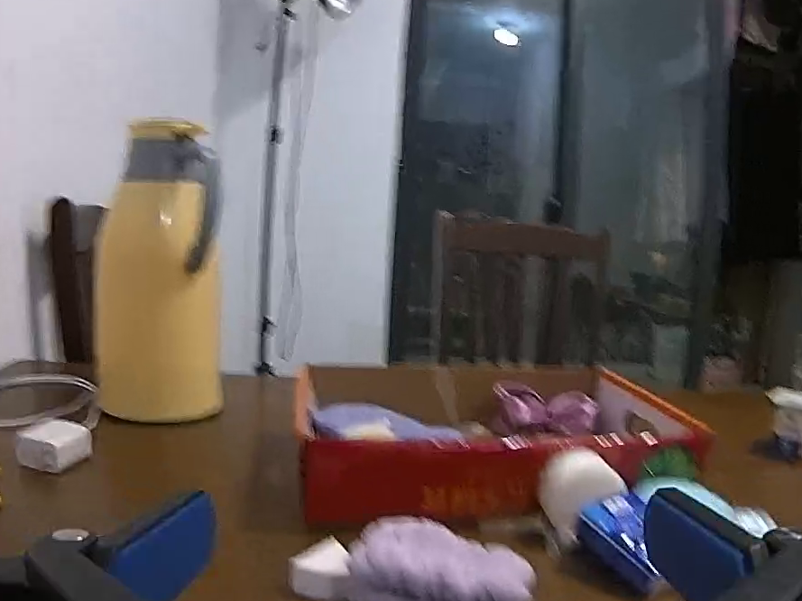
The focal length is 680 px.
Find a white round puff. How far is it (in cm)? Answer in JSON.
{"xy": [580, 481], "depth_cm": 46.3}
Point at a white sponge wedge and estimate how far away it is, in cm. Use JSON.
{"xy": [320, 567], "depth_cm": 37.8}
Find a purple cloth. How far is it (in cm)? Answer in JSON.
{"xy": [357, 415], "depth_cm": 61.1}
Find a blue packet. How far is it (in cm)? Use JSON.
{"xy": [616, 531], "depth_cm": 41.6}
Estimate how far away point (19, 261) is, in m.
0.854
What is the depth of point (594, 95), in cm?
227.0
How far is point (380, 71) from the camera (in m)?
2.071
